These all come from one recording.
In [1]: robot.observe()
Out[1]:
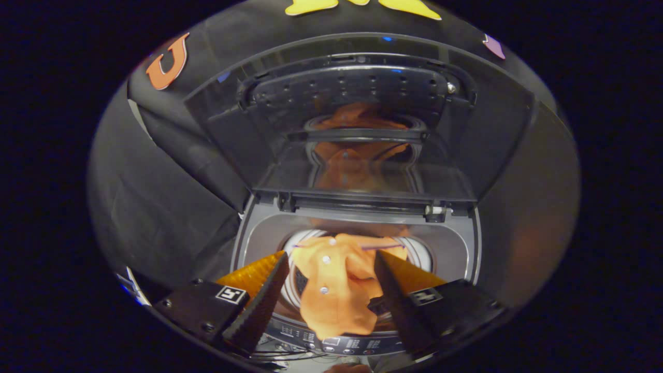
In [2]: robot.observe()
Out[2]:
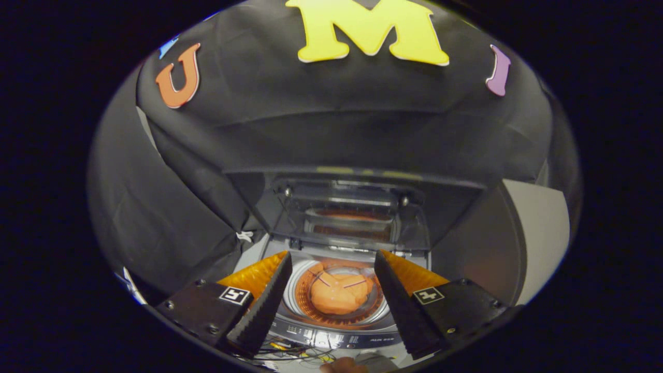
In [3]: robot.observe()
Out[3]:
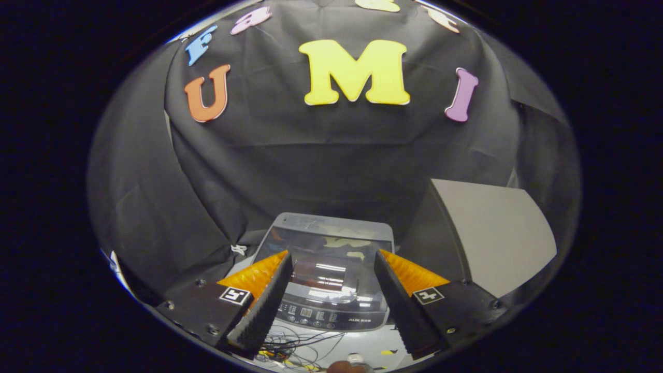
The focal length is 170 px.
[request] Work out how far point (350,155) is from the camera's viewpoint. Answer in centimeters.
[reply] 61.1 cm
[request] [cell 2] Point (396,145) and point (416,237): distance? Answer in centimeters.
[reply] 36.0 cm
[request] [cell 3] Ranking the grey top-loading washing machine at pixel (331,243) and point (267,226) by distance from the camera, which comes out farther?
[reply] Point (267,226)
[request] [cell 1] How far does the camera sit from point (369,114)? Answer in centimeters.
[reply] 11.0 cm
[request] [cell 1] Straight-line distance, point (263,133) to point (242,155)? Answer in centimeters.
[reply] 5.6 cm
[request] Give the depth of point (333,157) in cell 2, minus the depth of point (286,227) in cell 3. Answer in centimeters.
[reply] 11.4 cm
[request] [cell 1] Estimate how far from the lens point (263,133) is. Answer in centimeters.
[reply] 14.6 cm
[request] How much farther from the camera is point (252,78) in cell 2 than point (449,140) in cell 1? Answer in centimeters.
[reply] 19.7 cm
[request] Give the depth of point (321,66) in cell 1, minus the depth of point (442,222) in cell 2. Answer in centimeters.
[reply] -13.1 cm
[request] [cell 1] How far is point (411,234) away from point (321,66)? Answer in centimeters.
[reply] 26.6 cm
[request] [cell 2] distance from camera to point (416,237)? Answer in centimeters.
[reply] 25.6 cm
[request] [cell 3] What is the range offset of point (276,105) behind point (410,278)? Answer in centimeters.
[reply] 39.1 cm
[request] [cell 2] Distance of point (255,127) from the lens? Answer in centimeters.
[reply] 46.9 cm
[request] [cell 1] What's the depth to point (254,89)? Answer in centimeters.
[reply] 10.1 cm
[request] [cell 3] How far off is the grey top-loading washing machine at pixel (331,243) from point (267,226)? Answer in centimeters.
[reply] 72.8 cm
